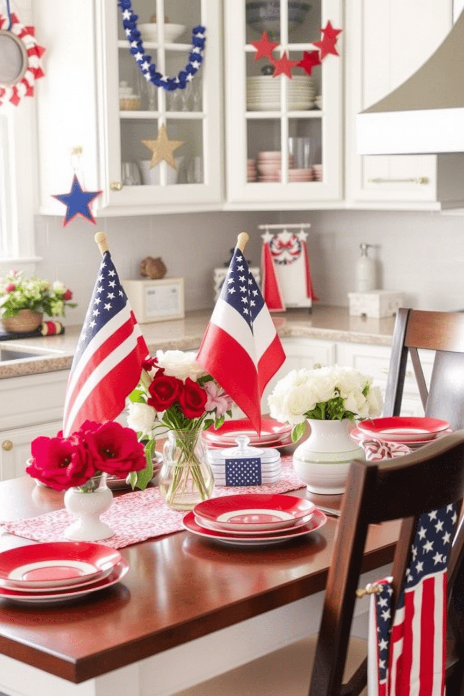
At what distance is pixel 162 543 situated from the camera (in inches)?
77.2

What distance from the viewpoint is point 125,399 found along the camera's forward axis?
83.0 inches

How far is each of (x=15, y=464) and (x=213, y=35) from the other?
179 centimetres

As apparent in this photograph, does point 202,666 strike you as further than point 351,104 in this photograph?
No

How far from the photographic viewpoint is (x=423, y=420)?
8.54 feet

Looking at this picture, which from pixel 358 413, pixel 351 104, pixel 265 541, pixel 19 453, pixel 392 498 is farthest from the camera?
pixel 351 104

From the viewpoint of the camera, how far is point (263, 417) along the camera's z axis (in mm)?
2922

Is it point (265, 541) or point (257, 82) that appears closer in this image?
point (265, 541)

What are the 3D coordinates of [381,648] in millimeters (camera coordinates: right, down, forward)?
(215, 434, 1603)

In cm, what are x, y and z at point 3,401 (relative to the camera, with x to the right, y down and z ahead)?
(-69, 16, 337)

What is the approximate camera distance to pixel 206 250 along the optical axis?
187 inches

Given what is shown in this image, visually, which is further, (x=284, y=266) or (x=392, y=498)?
(x=284, y=266)

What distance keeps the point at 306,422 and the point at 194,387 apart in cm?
80

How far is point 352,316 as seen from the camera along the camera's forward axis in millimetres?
4383

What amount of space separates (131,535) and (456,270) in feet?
8.82

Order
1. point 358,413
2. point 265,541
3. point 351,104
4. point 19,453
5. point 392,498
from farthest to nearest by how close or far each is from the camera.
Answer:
point 351,104, point 19,453, point 358,413, point 265,541, point 392,498

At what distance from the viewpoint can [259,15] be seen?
4.19 m

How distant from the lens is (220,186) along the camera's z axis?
167 inches

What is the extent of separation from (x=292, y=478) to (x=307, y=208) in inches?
81.5

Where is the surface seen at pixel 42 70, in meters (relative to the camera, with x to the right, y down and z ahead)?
(-0.68, -1.00, 4.02)

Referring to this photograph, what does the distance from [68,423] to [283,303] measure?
2370 millimetres

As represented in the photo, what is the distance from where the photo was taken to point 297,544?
76.4 inches

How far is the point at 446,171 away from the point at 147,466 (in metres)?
2.23
